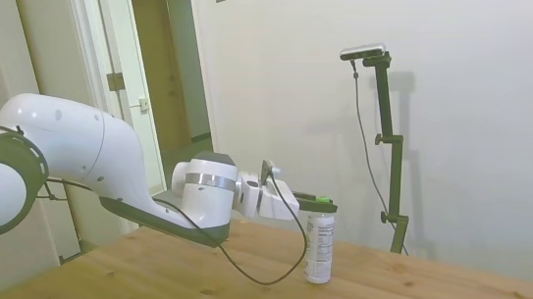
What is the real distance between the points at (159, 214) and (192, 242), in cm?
9.8
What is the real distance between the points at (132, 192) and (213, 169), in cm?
16.7
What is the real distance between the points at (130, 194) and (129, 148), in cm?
7.0
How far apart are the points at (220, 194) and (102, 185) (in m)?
0.213
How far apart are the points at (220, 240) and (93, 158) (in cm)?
27.4
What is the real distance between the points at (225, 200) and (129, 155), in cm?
20.6
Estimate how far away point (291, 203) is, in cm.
73.8
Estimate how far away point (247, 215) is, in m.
0.755
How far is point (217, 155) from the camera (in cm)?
71.7
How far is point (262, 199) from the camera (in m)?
0.749
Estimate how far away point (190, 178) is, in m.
0.711
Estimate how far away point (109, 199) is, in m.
0.579
